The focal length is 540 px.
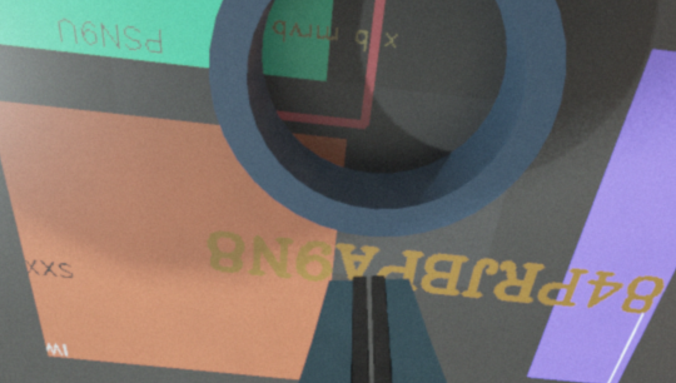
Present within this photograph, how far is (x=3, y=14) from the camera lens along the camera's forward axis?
16.7cm

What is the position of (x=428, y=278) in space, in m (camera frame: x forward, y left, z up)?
(0.207, -0.035, -0.034)

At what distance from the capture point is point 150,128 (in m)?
0.183

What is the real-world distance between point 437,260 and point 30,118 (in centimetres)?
15.1

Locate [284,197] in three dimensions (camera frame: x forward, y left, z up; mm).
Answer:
(165, 16, -2)

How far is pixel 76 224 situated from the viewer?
0.668 ft

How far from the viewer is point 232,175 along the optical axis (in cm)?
19.0

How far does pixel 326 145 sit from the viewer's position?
182 millimetres

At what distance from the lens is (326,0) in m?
0.159

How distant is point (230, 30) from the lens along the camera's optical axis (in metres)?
0.141

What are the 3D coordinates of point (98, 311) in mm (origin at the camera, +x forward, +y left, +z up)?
(224, 98, -49)

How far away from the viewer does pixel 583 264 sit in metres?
0.201

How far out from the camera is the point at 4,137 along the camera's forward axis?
187mm
